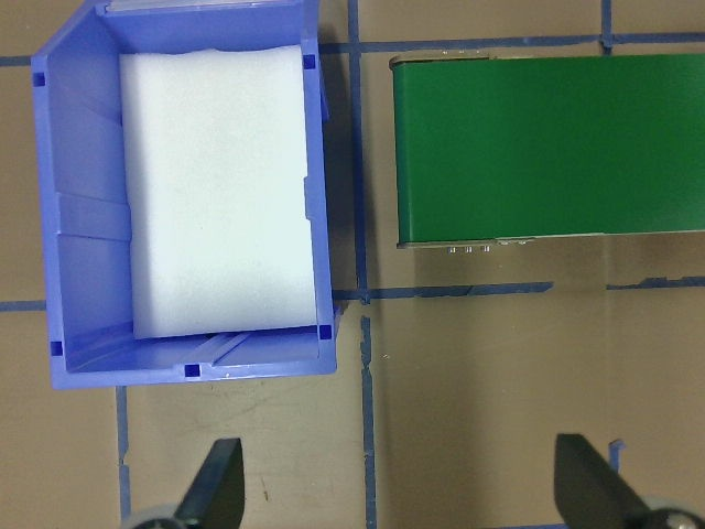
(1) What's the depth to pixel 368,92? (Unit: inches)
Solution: 19.2
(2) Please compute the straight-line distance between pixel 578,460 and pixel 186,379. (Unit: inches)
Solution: 11.4
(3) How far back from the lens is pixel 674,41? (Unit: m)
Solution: 0.484
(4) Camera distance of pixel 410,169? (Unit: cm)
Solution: 42.0
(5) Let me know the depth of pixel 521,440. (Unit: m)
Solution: 0.492
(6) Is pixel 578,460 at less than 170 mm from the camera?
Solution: Yes
